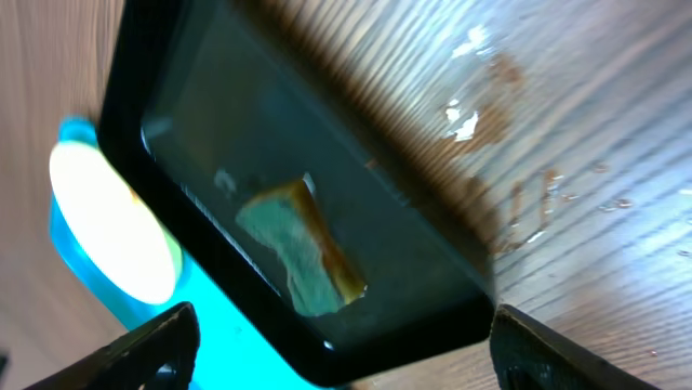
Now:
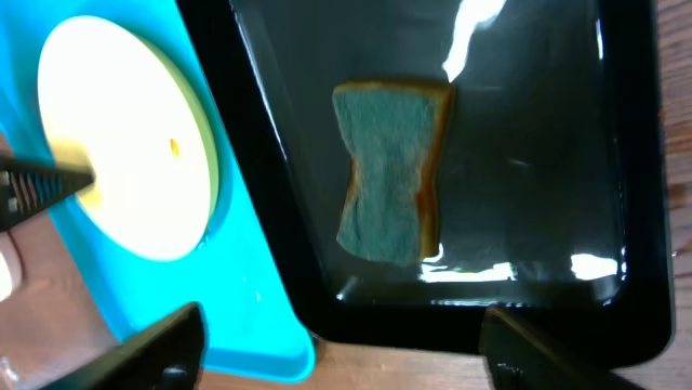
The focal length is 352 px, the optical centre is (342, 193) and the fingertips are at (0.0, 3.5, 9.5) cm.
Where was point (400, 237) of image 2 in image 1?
[323, 292]
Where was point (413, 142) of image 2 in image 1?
[295, 225]
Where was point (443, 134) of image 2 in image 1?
[314, 210]
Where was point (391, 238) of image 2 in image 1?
[319, 294]
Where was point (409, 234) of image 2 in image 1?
[326, 287]
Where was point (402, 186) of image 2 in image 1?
[306, 256]
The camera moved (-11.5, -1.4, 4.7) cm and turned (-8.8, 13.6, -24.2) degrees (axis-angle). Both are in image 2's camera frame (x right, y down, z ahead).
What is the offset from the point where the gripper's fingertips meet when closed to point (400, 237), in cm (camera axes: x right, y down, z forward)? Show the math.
Same point in image 1: (323, 292)
Lens distortion: small
With the camera's turn undone = (323, 292) rotated by (8.8, -13.6, 24.2) degrees = (211, 206)
Parallax in x = 211 - 400 = -189 px
Pixels from centre = 211 - 342 = -131 px
Depth = (focal length * move right - pixels from centre * move ahead) / parallax = (352 * (-11.5) - (-131) * 4.7) / (-189) = (-4048 - (-615.7)) / (-189) = -3432.3 / (-189) = 18.2 cm
Right of the camera = (x - centre x) * depth / focal length = (400 - 342) * 18.2 / 352 = 3.0 cm
Down from the camera = (y - centre y) * depth / focal length = (237 - 193) * 18.2 / 352 = 2.3 cm
From the fingertips = (right, down, depth) - fingertips = (3.0, 2.3, 18.2) - (0.0, 3.5, 9.5) = (3.0, -1.2, 8.7) cm
Between the fingers? no
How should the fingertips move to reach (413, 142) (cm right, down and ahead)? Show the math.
Same point in image 1: (295, 225)
Lens distortion: small
With the camera's turn undone = (295, 225) rotated by (8.8, -13.6, 24.2) degrees = (209, 131)
Parallax in x = 209 - 413 = -204 px
Pixels from centre = 209 - 342 = -133 px
Depth = (focal length * move right - pixels from centre * move ahead) / parallax = (352 * (-11.5) - (-133) * 4.7) / (-204) = (-4048 - (-625.1)) / (-204) = -3422.9 / (-204) = 16.8 cm
Right of the camera = (x - centre x) * depth / focal length = (413 - 342) * 16.8 / 352 = 3.4 cm
Down from the camera = (y - centre y) * depth / focal length = (142 - 193) * 16.8 / 352 = -2.4 cm
From the fingertips = (right, down, depth) - fingertips = (3.4, -2.4, 16.8) - (0.0, 3.5, 9.5) = (3.4, -5.9, 7.3) cm
Between the fingers? no
